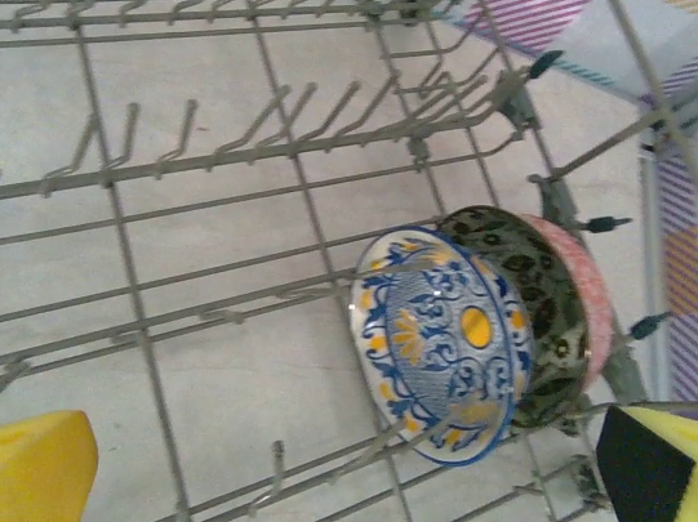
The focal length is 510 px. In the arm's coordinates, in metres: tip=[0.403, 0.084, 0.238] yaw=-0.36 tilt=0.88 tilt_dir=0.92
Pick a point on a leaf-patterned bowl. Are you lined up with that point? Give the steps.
Leaf-patterned bowl: pixel (441, 333)
Going straight down, the gripper lands at: (220, 440)
Gap right in the picture: about 0.121 m
Gap up in the picture: about 0.059 m
Picture right, in the arm's axes = (cos(yaw), sin(yaw)) = (cos(-0.36), sin(-0.36)) = (0.936, -0.352)
Picture up, in the arm's axes = (-sin(yaw), cos(yaw)) = (0.352, 0.936)
Move = gap right * picture right + gap up * picture up = 0.121 * (0.936, -0.352) + 0.059 * (0.352, 0.936) = (0.134, 0.013) m
Goal = tip + move = (0.403, 0.084) + (0.134, 0.013) = (0.537, 0.097) m
Length of the move = sqrt(0.134^2 + 0.013^2) = 0.135 m
Lined up (within 0.02 m)? 0.135 >= 0.02, so no
